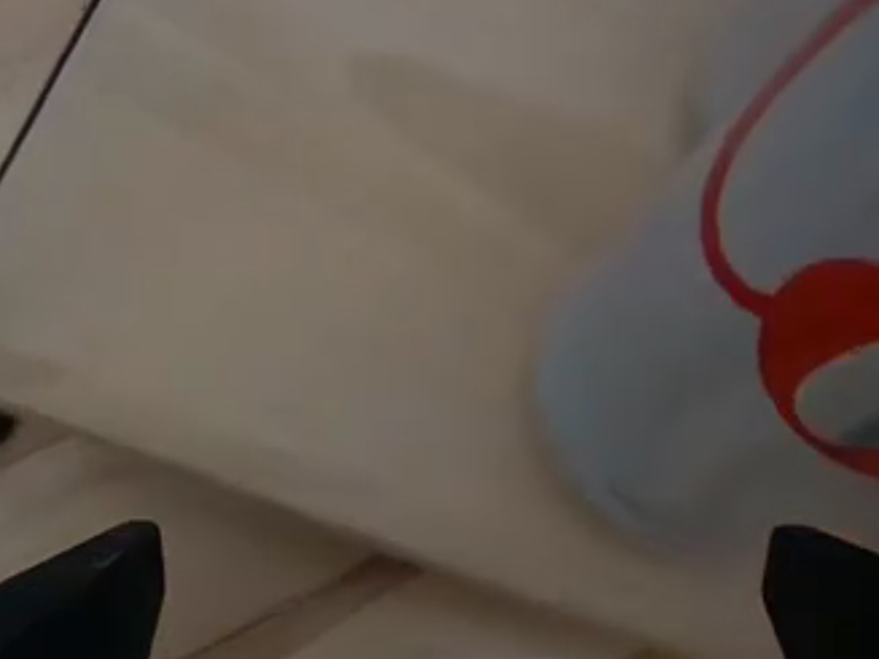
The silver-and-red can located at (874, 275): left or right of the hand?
My answer: right.
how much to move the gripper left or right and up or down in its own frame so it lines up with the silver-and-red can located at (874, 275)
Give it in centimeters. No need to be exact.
Shift 5 cm right and 4 cm up.
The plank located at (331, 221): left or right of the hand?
My answer: left.
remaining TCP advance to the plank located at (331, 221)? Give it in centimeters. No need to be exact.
9 cm forward.
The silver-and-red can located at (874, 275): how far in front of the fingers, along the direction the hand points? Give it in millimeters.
6 mm along the approach axis.
